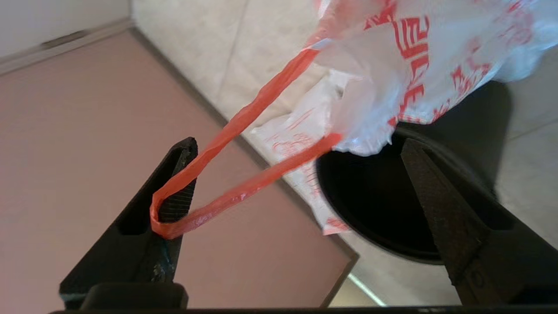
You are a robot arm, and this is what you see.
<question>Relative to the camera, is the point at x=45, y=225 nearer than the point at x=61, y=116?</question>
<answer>Yes.</answer>
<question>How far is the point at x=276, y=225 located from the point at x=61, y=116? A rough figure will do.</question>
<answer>0.81 metres.</answer>
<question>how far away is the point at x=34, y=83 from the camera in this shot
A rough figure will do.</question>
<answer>0.93 metres.</answer>
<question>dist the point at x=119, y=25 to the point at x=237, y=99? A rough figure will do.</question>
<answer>0.53 metres.</answer>
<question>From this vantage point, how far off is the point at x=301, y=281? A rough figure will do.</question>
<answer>0.97 metres.</answer>
